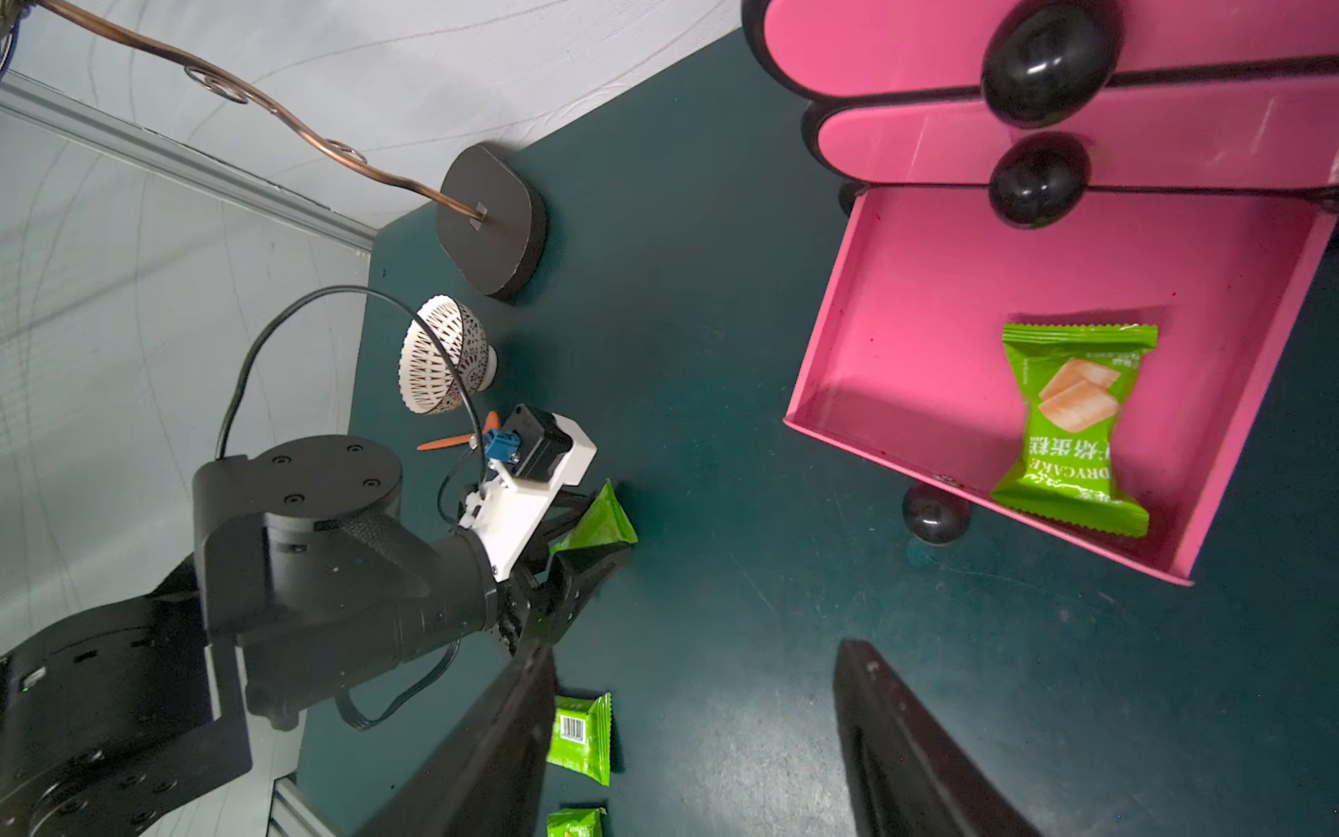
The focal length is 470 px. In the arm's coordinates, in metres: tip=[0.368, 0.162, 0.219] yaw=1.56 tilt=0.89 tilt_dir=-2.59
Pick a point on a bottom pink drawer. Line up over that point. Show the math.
Bottom pink drawer: at (905, 328)
Going straight down, the gripper lands at: (886, 593)
Error right in the image ≈ 0.026 m
Error up in the image ≈ 0.137 m
Image right, in the arm's axes = (cos(yaw), sin(yaw)) = (cos(1.56), sin(1.56)) = (0.011, 1.000)
Image up, in the arm's axes = (-sin(yaw), cos(yaw)) = (-1.000, 0.011)
Move = error right × image right + error up × image up = 0.026 × (0.011, 1.000) + 0.137 × (-1.000, 0.011) = (-0.137, 0.028) m
Target = tip + move = (0.368, 0.162) + (-0.137, 0.028) = (0.231, 0.190) m
Distance to move = √((-0.137)² + 0.028²) = 0.140 m
Lined up already (within 0.02 m)? 0.140 ≥ 0.02, so no
